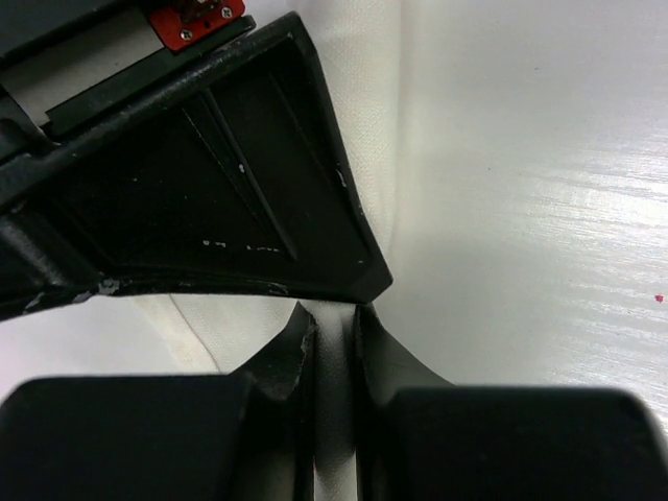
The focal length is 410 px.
Checking: how far is the spot at x=51, y=478 from my camera right now?

1.2 in

Checking: how far is the spot at x=144, y=246 from my camera right now?

3.3 in

Checking: how far is the spot at x=217, y=342 from my camera right now?

7.1 in

Checking: how far is the spot at x=466, y=368 from my camera right now?

5.4 in

Checking: how far is the spot at x=528, y=135 from my camera right now?

5.1 in

